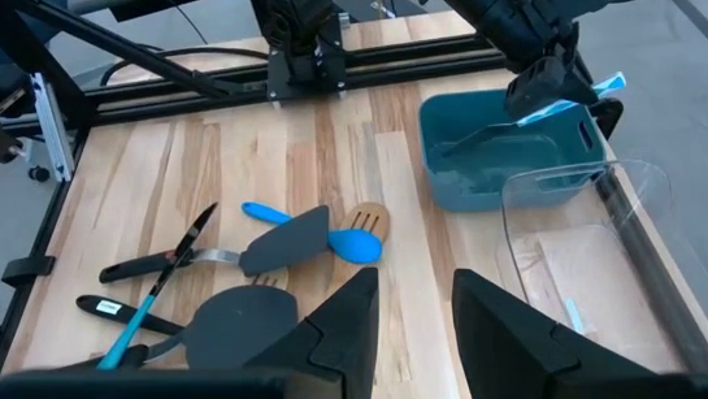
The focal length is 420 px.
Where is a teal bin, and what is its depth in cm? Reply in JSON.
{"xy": [560, 141], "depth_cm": 56.0}
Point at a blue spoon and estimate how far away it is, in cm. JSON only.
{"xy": [355, 244], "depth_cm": 50.2}
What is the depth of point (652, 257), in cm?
46.6
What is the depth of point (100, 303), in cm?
48.0
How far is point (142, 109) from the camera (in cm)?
67.4
